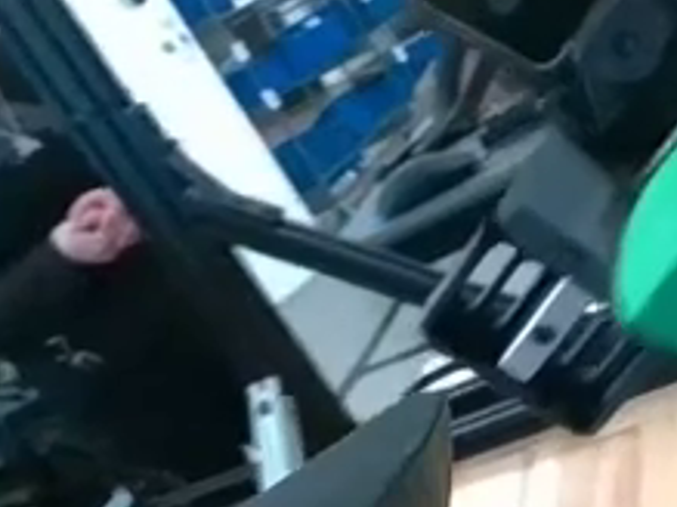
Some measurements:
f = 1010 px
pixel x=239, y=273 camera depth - 0.660 m
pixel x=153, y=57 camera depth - 4.425 m
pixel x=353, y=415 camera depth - 0.747 m
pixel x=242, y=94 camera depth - 4.788 m
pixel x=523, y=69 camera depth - 0.245 m
